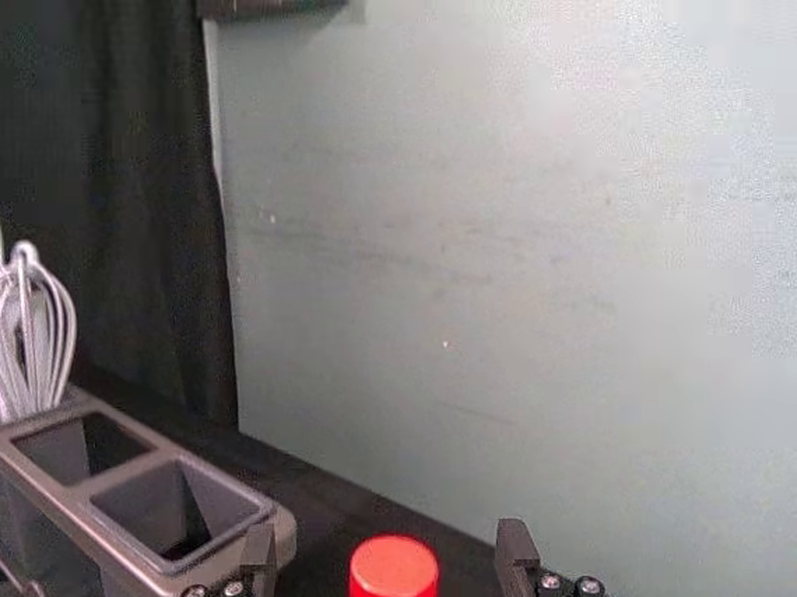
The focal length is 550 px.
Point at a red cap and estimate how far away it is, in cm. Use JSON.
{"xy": [392, 589], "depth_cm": 17.2}
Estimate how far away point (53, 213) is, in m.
0.843
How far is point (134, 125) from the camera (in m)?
0.867
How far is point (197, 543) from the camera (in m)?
0.262
